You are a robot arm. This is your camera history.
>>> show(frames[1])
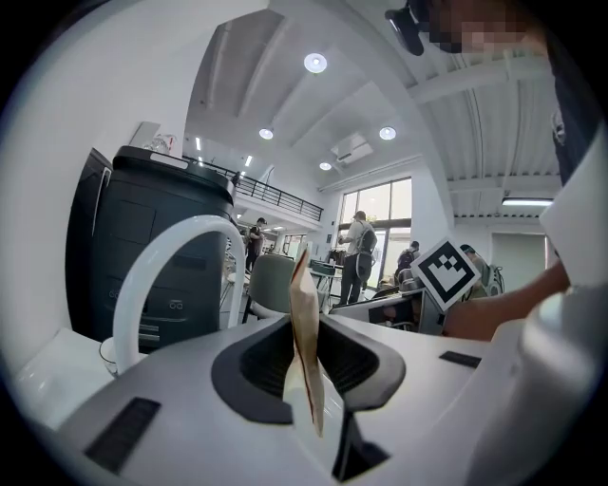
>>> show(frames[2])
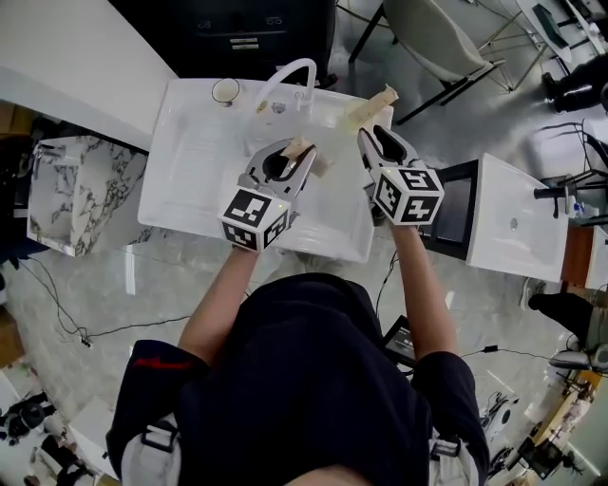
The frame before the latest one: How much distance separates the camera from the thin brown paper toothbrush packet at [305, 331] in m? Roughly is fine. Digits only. 0.1
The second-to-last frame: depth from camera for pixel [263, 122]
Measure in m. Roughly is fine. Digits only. 4.3
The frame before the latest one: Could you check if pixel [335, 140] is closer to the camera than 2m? No
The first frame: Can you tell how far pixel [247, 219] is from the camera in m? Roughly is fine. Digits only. 6.0
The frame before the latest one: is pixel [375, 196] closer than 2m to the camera No
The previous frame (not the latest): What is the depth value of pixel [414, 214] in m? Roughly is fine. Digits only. 3.6
